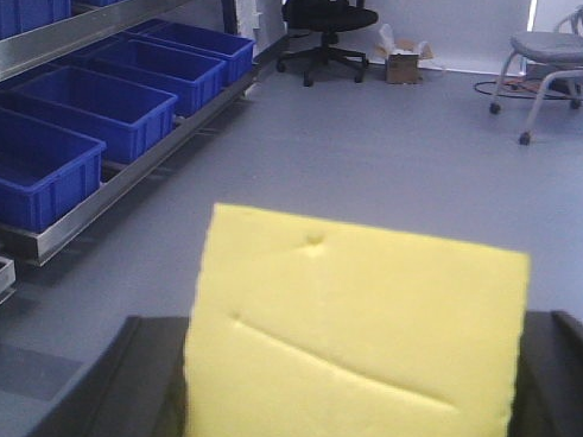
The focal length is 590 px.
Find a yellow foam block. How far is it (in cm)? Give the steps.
Pixel: (353, 349)
Edges: (187, 349), (512, 391)
Apparent size = √((512 - 187)² + (391 - 349)²) = 328 px
Actual size ≈ 5.1 cm
Distance = focal length · actual size / apparent size = 590 · 5.1 / 328 = 9.2 cm
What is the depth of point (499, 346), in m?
0.090
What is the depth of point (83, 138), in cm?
183.1
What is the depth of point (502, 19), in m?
3.610
